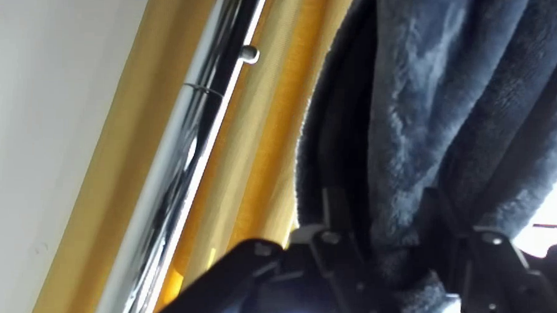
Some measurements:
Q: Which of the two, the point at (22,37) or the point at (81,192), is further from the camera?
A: the point at (22,37)
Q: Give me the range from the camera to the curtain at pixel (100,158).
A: around 102 cm
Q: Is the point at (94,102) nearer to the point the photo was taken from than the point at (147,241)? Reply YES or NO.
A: NO
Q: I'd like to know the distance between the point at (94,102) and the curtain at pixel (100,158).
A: around 27 cm
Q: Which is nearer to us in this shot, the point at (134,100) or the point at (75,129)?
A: the point at (134,100)
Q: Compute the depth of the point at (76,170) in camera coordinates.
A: around 120 cm
